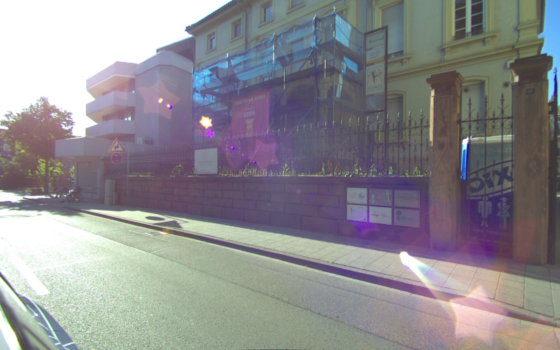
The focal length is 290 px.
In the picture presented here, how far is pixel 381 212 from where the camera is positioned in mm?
6572

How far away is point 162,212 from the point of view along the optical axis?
1217 centimetres

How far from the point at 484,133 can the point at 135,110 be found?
30462 mm

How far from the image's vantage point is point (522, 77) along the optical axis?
16.6ft

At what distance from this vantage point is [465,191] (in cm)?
607

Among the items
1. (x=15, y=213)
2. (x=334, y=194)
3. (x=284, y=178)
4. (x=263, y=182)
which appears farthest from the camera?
(x=15, y=213)

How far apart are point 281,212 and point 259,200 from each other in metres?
0.98

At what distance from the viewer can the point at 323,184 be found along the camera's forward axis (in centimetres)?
770

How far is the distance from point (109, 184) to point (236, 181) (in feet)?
35.4

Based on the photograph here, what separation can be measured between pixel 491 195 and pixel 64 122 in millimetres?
38693

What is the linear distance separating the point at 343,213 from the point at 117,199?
572 inches

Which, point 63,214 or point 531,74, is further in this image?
point 63,214

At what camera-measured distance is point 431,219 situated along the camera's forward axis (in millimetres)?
5886

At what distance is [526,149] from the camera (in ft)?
16.4

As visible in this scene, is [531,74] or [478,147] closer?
[531,74]

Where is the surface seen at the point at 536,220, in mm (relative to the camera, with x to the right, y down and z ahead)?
(4361, 761, 4868)

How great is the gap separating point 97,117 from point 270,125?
31823 millimetres

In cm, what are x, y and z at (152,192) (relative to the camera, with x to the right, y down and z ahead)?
(-601, 86, 1420)

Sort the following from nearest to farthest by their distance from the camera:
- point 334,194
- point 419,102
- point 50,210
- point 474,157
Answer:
point 474,157, point 334,194, point 419,102, point 50,210

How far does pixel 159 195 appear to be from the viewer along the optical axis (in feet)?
44.9

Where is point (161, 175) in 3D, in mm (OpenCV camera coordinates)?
(-5487, 71, 13943)

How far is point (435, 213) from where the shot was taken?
5.83 meters
